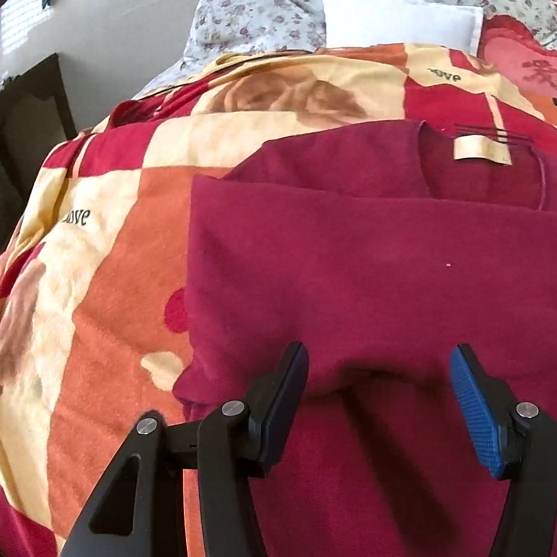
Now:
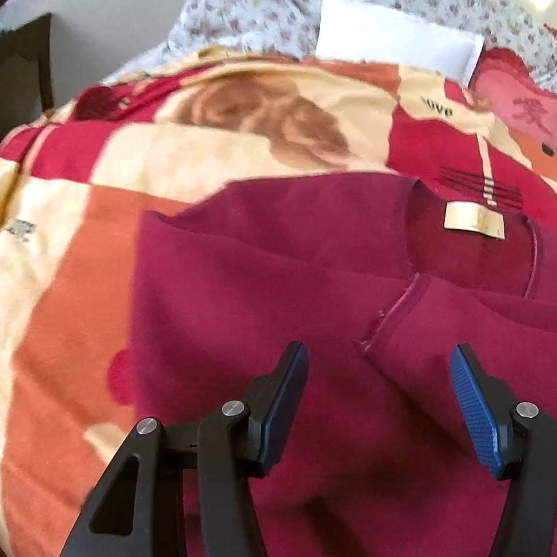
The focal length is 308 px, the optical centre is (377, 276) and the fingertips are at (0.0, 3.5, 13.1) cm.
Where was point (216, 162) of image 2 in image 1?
[253, 132]
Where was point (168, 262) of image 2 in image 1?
[219, 210]
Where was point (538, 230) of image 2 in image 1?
[544, 156]
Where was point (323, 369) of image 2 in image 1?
[351, 282]
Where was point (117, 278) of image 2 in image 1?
[173, 235]
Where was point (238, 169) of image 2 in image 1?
[272, 135]
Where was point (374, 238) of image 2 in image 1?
[392, 171]
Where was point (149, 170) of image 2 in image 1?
[195, 147]
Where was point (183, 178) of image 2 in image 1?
[226, 148]
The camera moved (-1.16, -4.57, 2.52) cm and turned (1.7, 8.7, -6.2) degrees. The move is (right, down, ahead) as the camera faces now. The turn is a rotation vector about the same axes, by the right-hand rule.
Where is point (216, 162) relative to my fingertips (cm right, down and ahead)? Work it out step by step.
Same point in image 1: (253, 132)
Lens distortion: too large to triangulate
Depth by eye ~ 18.0 cm
Right of the camera ~ -11.1 cm
Down from the camera ~ -7.8 cm
From the fingertips = (right, down, depth) - fingertips = (-11.1, -7.8, 18.0) - (0.0, 3.5, 13.1) = (-11.1, -11.3, 4.9) cm
Between the fingers? no
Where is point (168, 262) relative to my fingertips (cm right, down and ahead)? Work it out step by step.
Same point in image 1: (219, 210)
Lens distortion: too large to triangulate
Depth by eye ~ 13.6 cm
Right of the camera ~ -11.1 cm
Down from the camera ~ -0.8 cm
From the fingertips = (right, down, depth) - fingertips = (-11.1, -0.8, 13.6) - (0.0, 3.5, 13.1) = (-11.1, -4.3, 0.5) cm
Between the fingers? no
